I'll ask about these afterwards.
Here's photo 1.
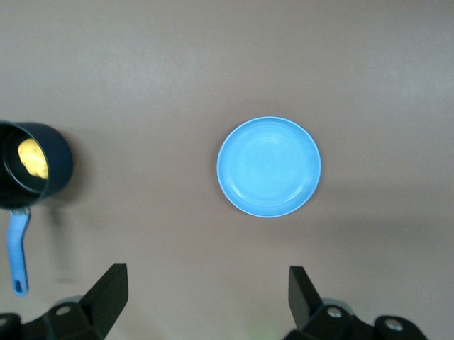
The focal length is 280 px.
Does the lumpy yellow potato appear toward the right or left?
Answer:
left
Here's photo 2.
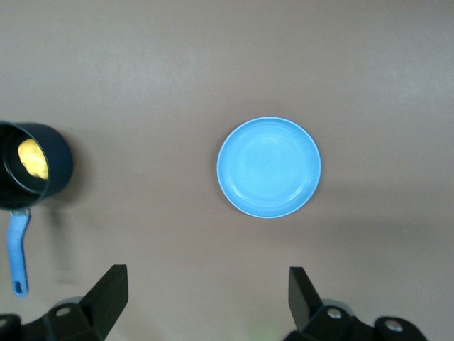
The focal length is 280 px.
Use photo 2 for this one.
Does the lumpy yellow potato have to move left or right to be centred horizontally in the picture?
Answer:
right
